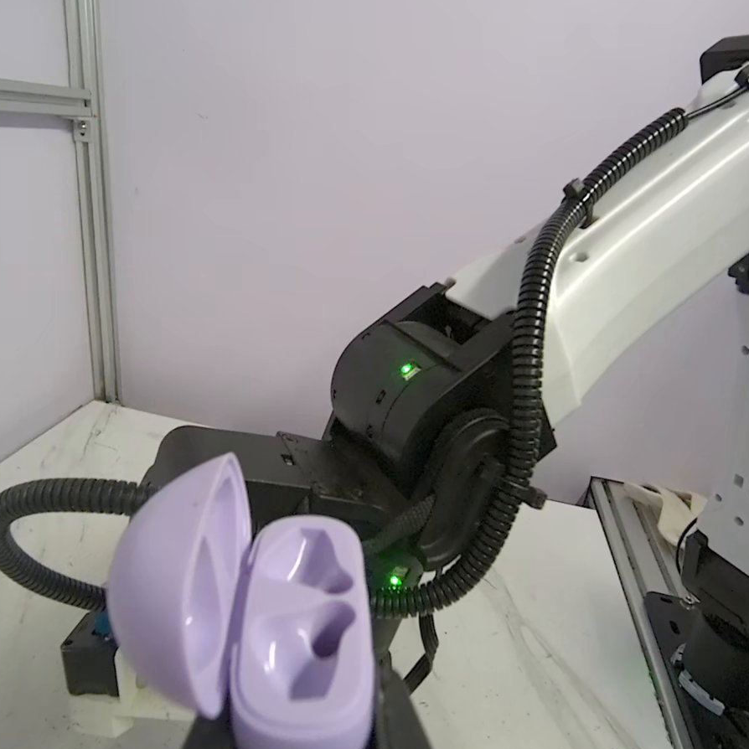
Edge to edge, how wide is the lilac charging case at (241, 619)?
0.03 m

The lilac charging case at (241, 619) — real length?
0.05 m

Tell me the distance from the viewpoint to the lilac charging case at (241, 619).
0.08 m

